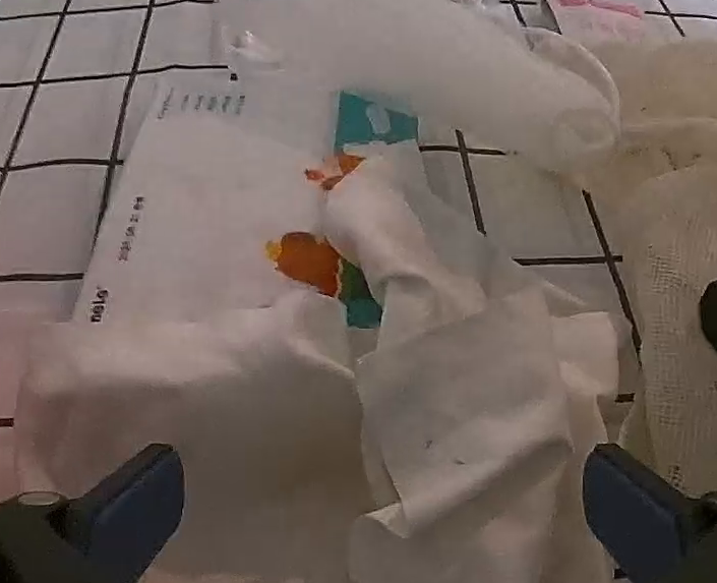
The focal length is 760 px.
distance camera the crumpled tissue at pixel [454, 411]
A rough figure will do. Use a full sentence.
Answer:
In camera coordinates, the crumpled tissue at pixel [454, 411] has a depth of 158 mm.
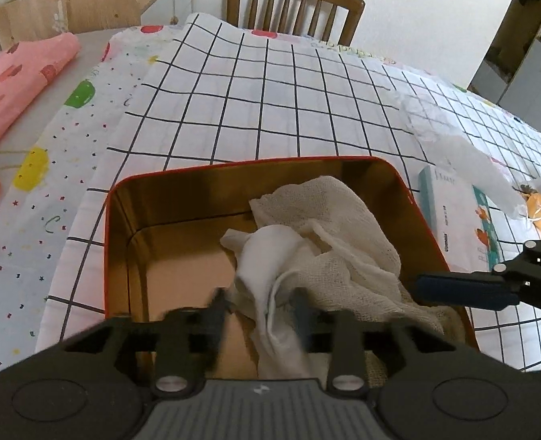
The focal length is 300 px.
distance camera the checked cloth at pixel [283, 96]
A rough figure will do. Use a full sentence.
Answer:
In camera coordinates, the checked cloth at pixel [283, 96] has a depth of 322 mm.
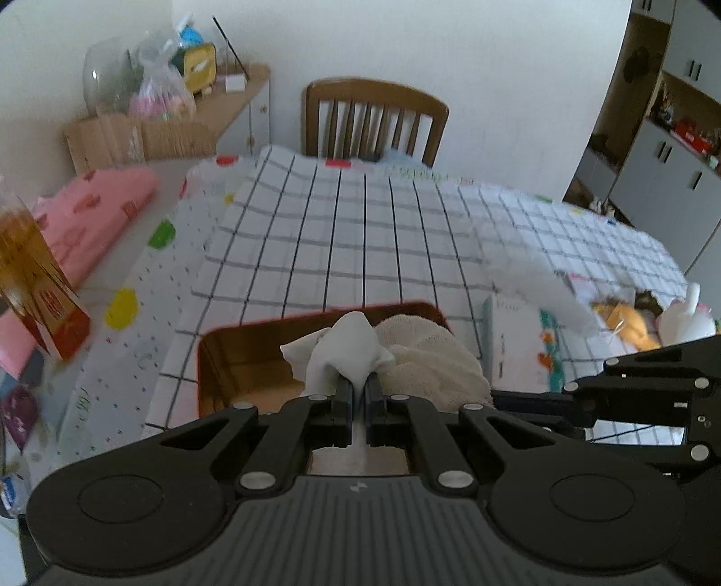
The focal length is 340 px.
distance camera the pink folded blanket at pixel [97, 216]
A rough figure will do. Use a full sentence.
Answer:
In camera coordinates, the pink folded blanket at pixel [97, 216] has a depth of 355 mm.
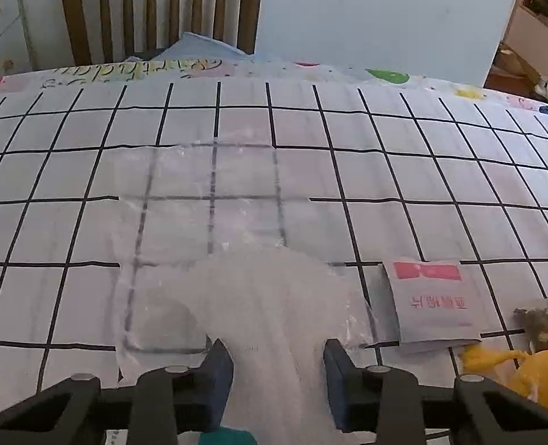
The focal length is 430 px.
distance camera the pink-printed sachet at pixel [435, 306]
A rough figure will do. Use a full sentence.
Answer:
In camera coordinates, the pink-printed sachet at pixel [435, 306] has a depth of 199 mm.
